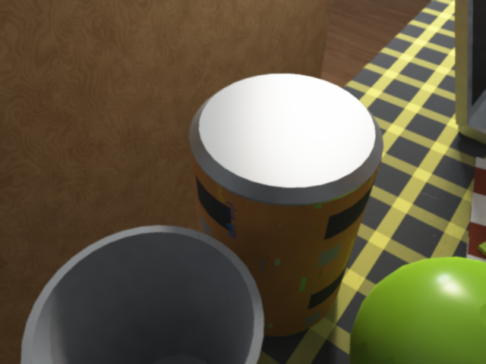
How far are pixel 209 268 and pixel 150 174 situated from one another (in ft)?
1.160

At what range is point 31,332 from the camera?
13.2 centimetres

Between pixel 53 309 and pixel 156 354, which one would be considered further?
pixel 156 354

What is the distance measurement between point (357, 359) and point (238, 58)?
0.435 metres

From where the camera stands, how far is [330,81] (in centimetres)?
142.4

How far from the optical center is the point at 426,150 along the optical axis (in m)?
0.318

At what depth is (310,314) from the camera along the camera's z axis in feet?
0.684

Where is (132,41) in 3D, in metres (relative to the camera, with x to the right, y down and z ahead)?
(-0.098, -0.125, 0.390)

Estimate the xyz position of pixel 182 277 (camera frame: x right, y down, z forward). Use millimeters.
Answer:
(-24, 38, 173)

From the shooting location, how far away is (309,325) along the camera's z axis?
21.9 centimetres

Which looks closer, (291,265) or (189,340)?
(291,265)

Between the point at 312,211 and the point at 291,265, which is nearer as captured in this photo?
the point at 312,211

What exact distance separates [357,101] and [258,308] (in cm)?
9.1

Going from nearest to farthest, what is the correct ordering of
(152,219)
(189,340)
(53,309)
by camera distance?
(53,309) → (189,340) → (152,219)

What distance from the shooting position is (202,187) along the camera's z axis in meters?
0.164

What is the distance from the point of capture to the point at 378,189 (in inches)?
11.49

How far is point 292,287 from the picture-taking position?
0.184 m

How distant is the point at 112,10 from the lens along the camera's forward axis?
1.174 ft

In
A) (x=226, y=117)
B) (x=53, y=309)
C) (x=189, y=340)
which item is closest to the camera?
(x=53, y=309)

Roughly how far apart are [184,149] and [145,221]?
0.100m

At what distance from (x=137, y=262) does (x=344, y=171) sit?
8.4 centimetres

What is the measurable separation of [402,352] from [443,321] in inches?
0.68

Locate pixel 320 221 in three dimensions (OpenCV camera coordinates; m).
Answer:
(0.027, 0.014, 0.153)
